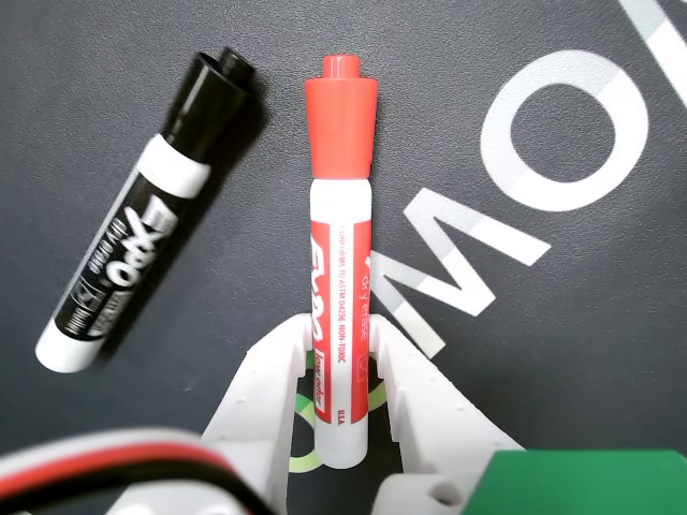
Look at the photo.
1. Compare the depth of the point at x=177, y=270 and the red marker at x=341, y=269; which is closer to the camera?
red marker at x=341, y=269
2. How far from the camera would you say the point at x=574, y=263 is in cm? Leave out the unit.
8.4
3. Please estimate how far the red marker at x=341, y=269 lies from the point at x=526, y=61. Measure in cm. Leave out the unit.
7.7
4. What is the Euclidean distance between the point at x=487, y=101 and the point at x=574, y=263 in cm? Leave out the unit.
5.8
